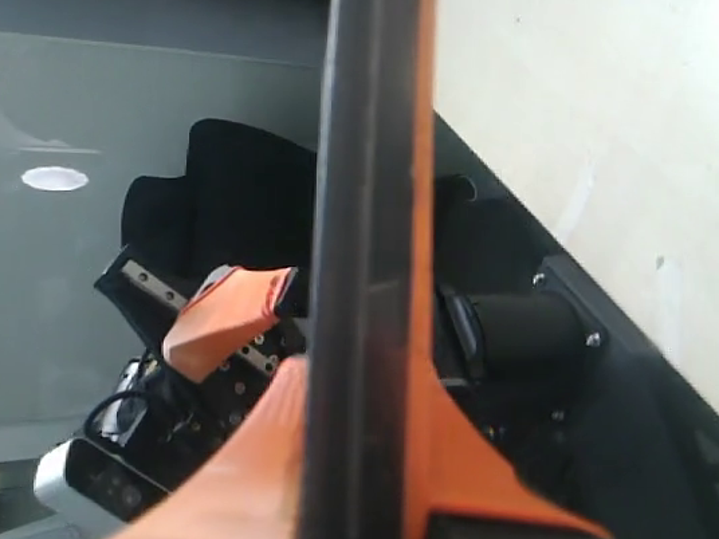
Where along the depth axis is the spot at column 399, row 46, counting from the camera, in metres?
About 0.068 metres from the camera.
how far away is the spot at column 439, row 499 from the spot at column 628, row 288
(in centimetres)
Close to 42.9 centimetres.
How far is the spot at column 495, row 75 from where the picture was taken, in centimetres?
Somewhere near 61.9 centimetres.
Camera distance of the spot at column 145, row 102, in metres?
Maybe 1.296 metres.
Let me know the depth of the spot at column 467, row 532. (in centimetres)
Approximately 6.8 centimetres.
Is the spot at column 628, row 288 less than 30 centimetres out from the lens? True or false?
False
